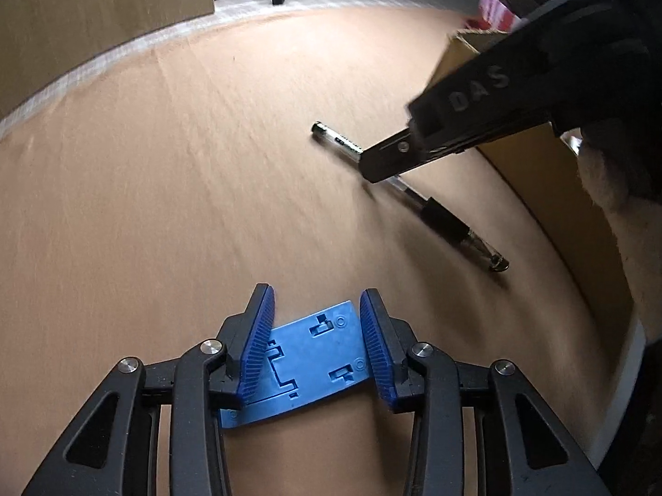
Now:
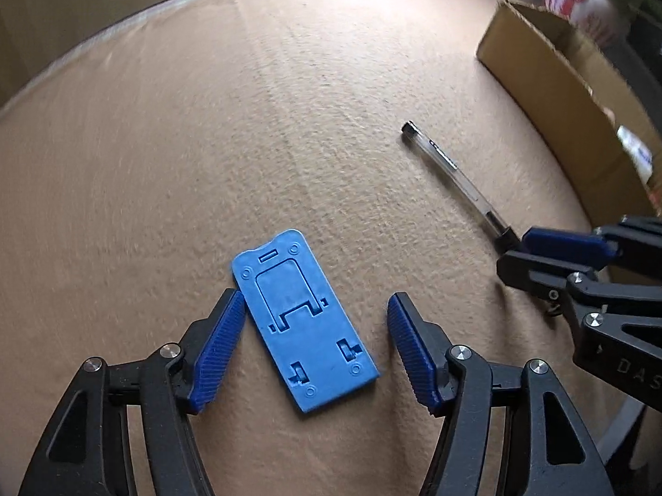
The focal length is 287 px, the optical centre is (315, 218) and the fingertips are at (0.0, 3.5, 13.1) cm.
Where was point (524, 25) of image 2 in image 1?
[476, 56]
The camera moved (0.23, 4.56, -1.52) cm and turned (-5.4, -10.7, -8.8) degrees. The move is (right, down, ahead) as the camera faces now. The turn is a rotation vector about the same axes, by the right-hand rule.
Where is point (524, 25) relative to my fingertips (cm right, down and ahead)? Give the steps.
In image 1: (476, 56)
Lens distortion: too large to triangulate
Estimated depth ≈ 14.4 cm
Right of the camera ≈ 17.0 cm
Down from the camera ≈ -15.6 cm
Offset = (right, down, depth) − fingertips = (17.0, -15.6, 14.4) − (0.0, 3.5, 13.1) = (17.0, -19.1, 1.3) cm
Would the fingertips close on that exact spot? no
